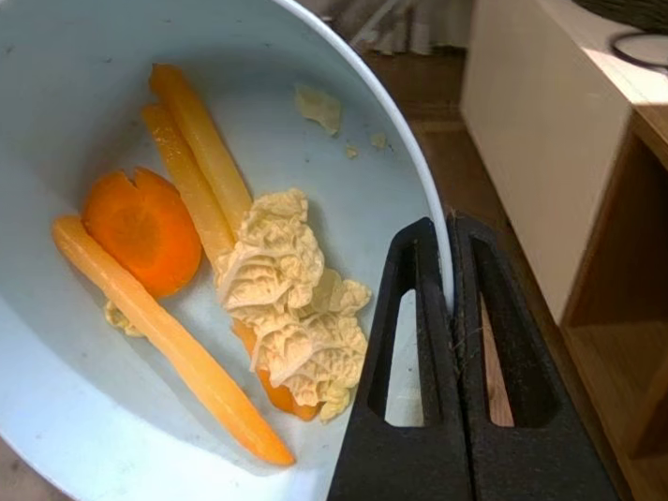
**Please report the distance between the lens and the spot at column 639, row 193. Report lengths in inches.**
Approx. 24.1 in.

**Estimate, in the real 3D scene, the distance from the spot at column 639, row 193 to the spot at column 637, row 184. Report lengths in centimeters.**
Approx. 1.3 cm.

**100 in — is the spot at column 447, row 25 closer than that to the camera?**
Yep.

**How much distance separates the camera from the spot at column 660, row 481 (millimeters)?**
Approx. 576 mm.

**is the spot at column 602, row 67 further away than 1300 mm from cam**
Nope.

